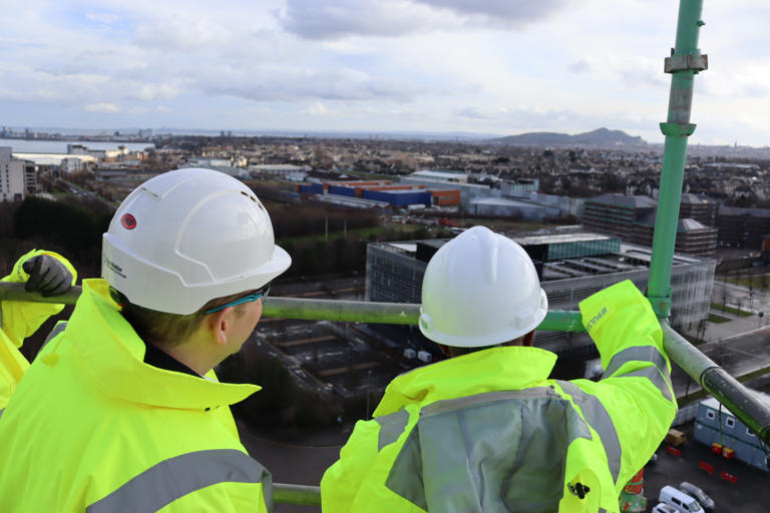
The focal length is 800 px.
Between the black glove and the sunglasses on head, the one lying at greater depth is the black glove.
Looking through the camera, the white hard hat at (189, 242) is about one thousand sixty-three millimetres away.
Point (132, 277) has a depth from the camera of one thousand fifty-three millimetres.
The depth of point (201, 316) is one thousand fifty-five millimetres.
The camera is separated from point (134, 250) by one thousand sixty-six millimetres.
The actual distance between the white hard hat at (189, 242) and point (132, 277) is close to eighty-seven millimetres.
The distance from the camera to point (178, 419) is nine hundred fifty-nine millimetres.
